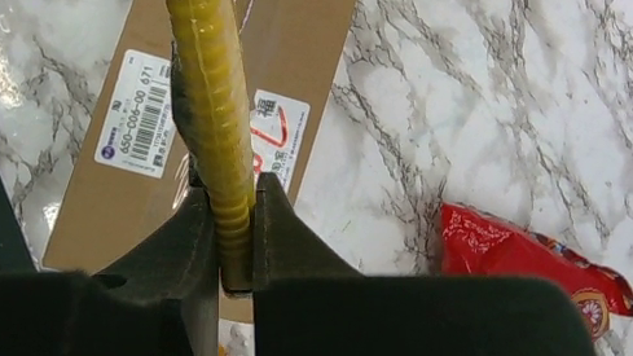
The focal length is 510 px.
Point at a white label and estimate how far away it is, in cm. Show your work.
Position in the image: (137, 130)
Edge pixels: (127, 170), (158, 57)
Size in the image = sqrt((158 - 127)**2 + (170 - 57)**2) = 117 px
Real size ~ 7.6 cm
Distance from the camera = focal length * real size / size in the image = 510 * 7.6 / 117 = 33.1 cm
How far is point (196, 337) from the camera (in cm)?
8.3
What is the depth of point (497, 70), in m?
0.49
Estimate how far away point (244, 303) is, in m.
0.34
